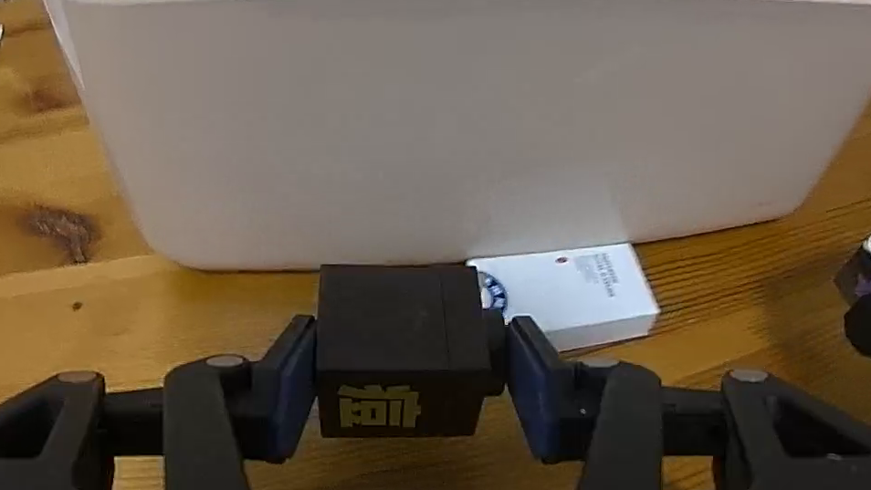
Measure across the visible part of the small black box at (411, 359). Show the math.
Physical size ≈ 3.9 cm
Opposite edges: (411, 266), (411, 437)
Size in the image = 437 - 266 = 171 px
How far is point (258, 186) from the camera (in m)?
0.188
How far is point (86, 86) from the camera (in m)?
0.162
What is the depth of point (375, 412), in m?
0.141
